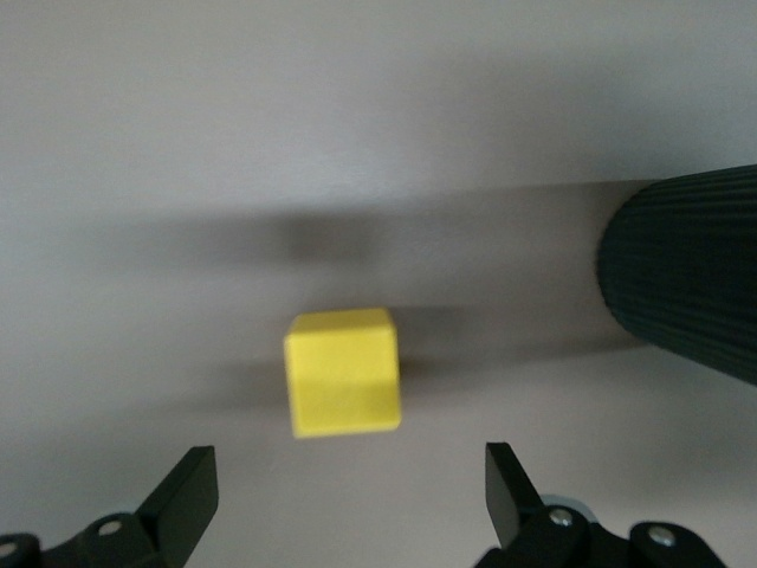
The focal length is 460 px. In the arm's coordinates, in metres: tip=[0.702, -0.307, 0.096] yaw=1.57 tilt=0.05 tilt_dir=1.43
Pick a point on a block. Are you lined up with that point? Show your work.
Block: at (343, 372)
Where the gripper would land: (352, 399)
Offset right in the picture ≈ -0.004 m
Offset up in the picture ≈ 0.014 m
Picture right, in the arm's axes = (cos(yaw), sin(yaw)) = (cos(1.57), sin(1.57)) = (0.001, 1.000)
Picture up, in the arm's axes = (-sin(yaw), cos(yaw)) = (-1.000, 0.001)
Move = offset right × picture right + offset up × picture up = -0.004 × (0.001, 1.000) + 0.014 × (-1.000, 0.001) = (-0.014, -0.004) m
Goal = tip + move = (0.702, -0.307) + (-0.014, -0.004) = (0.688, -0.311) m
Length of the move = √((-0.014)² + (-0.004)²) = 0.015 m
Lined up (within 0.02 m)? 0.015 < 0.02, so yes
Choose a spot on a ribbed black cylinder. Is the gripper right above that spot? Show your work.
Ribbed black cylinder: at (692, 272)
Where the gripper would land: (352, 399)
Offset right in the picture ≈ 0.145 m
Offset up in the picture ≈ 0.060 m
Picture right, in the arm's axes = (cos(yaw), sin(yaw)) = (cos(1.57), sin(1.57)) = (0.001, 1.000)
Picture up, in the arm's axes = (-sin(yaw), cos(yaw)) = (-1.000, 0.001)
Move = offset right × picture right + offset up × picture up = 0.145 × (0.001, 1.000) + 0.060 × (-1.000, 0.001) = (-0.060, 0.145) m
Goal = tip + move = (0.702, -0.307) + (-0.060, 0.145) = (0.642, -0.162) m
Length of the move = √((-0.060)² + 0.145²) = 0.157 m
Lined up (within 0.02 m)? 0.157 ≥ 0.02, so no
